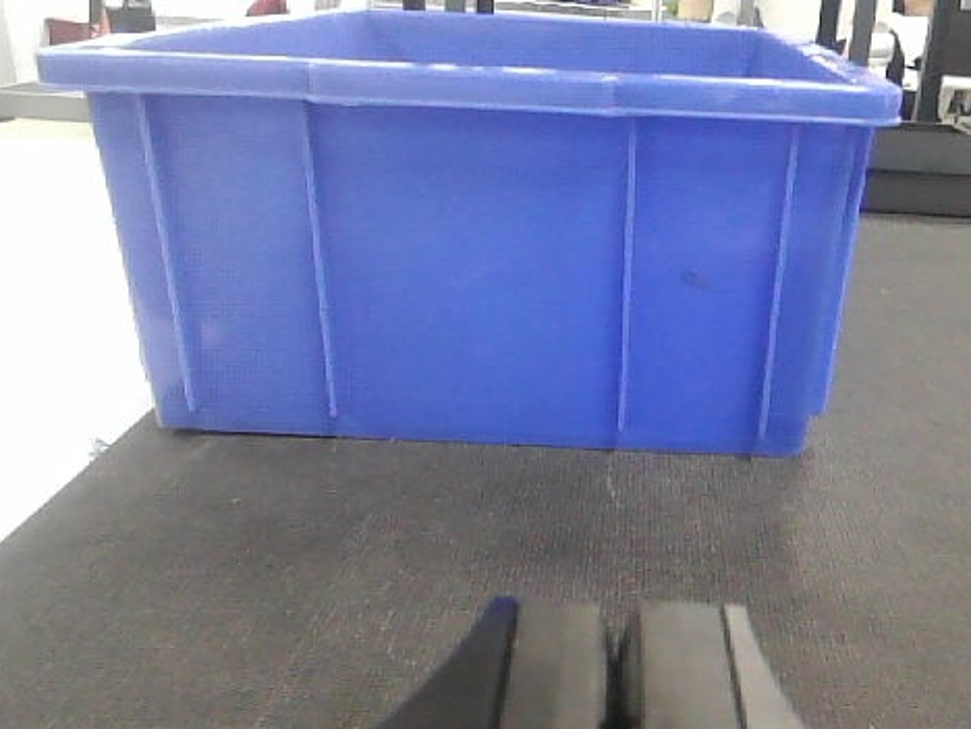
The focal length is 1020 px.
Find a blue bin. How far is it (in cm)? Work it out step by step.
Location: (407, 227)
Edges: (114, 211), (852, 244)
Size in the image = sqrt((852 - 114)^2 + (244 - 211)^2) = 739 px
Physical size: about 31.9 cm
Distance = focal length * physical size / size in the image = 1020 * 31.9 / 739 = 44.0 cm
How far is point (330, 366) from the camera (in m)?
0.47
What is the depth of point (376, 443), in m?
0.48
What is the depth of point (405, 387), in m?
0.48
